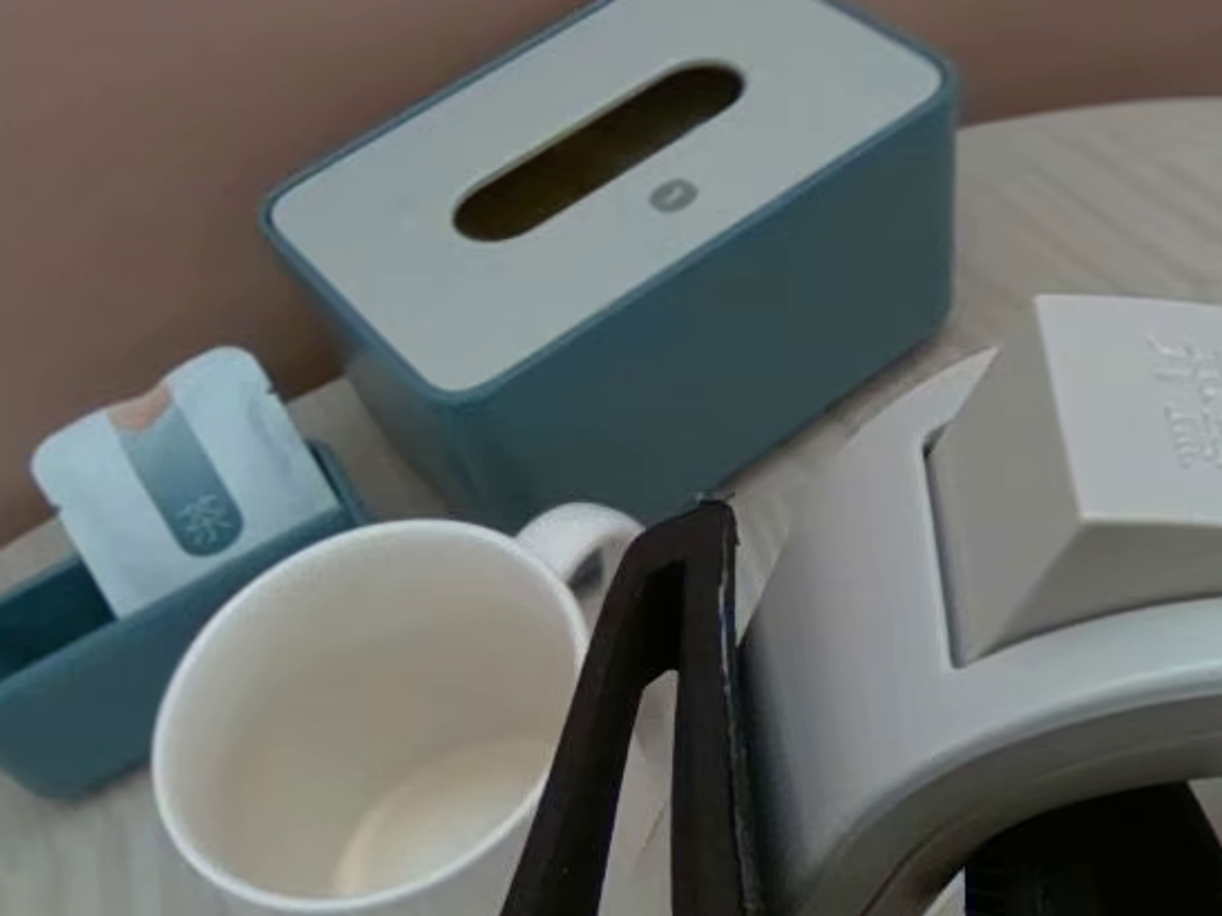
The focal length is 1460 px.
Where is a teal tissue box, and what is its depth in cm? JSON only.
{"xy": [628, 235], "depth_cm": 38.3}
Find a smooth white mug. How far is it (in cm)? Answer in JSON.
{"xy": [360, 774], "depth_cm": 35.4}
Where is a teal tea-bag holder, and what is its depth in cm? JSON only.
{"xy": [70, 669], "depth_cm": 38.2}
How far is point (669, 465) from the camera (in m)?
0.43
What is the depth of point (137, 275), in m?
0.45
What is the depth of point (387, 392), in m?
0.41
